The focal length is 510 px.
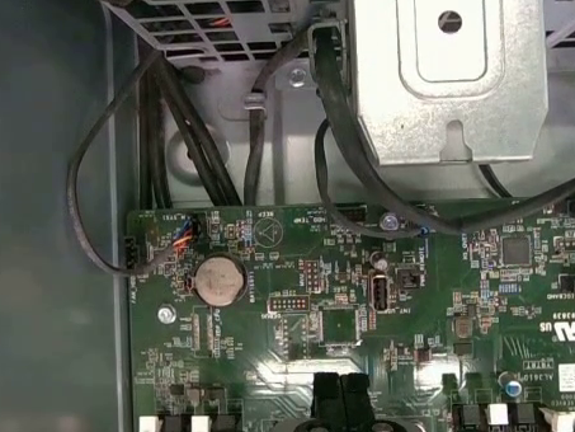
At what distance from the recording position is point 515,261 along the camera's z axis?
0.666 feet

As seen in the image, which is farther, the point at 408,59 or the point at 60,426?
the point at 60,426

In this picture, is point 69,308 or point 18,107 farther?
point 69,308

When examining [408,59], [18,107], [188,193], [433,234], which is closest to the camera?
[408,59]

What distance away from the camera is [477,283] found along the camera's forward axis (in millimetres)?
205

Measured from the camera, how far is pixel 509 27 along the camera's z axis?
0.123 meters

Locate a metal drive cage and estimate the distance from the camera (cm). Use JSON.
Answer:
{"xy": [449, 41], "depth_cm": 12.4}

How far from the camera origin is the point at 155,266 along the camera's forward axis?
0.202 meters

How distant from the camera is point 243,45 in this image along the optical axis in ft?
0.637

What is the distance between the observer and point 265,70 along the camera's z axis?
21.2 cm

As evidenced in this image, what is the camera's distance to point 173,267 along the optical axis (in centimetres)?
21.5

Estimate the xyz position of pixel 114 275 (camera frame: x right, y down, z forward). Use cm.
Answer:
(-6.4, 2.2, 19.2)

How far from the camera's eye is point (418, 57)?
125 millimetres

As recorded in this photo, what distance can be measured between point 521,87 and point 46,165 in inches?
5.58

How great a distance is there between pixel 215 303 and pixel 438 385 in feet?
0.322

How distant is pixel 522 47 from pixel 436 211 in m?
0.092

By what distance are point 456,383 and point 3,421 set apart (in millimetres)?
161

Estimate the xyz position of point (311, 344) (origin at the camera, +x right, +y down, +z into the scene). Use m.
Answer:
(0.010, 0.053, 0.211)
